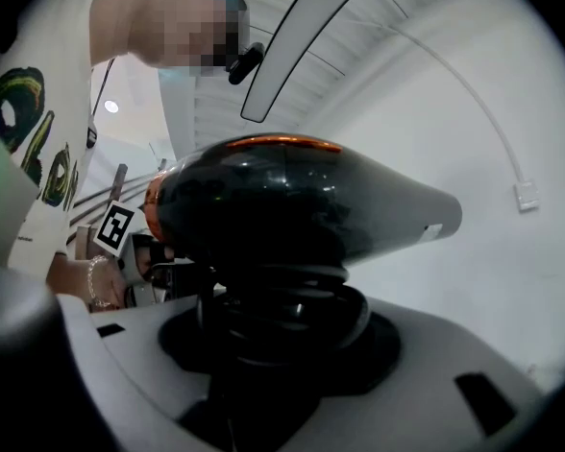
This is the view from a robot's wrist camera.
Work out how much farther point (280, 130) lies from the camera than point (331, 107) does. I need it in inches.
21.9
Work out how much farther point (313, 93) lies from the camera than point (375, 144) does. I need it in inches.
14.2
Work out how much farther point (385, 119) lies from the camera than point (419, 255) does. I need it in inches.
4.4
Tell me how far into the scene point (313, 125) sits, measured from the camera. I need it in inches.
46.2
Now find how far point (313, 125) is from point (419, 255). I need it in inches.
52.2
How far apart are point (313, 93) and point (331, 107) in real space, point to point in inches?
10.8
